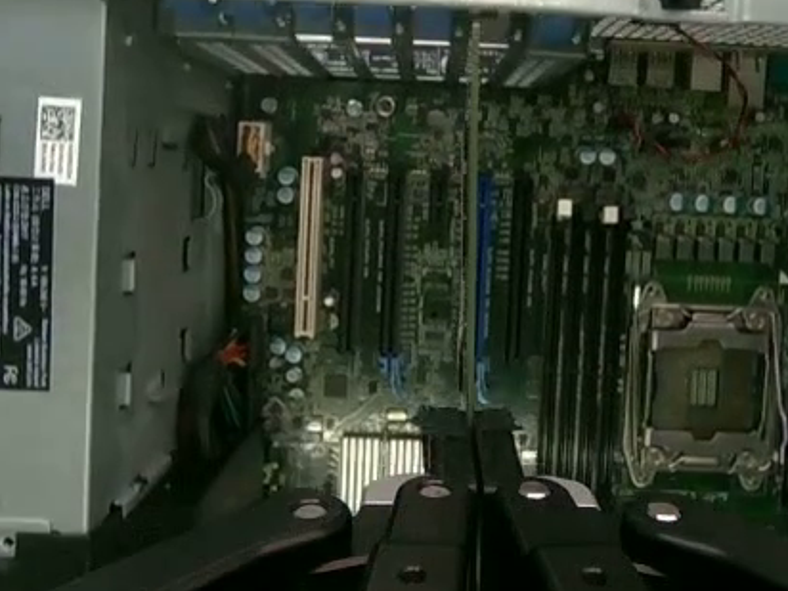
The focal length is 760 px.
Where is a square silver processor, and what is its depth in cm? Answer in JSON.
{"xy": [702, 379], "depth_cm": 37.2}
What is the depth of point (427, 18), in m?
0.252
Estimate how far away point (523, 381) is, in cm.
37.3
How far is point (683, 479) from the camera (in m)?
0.375
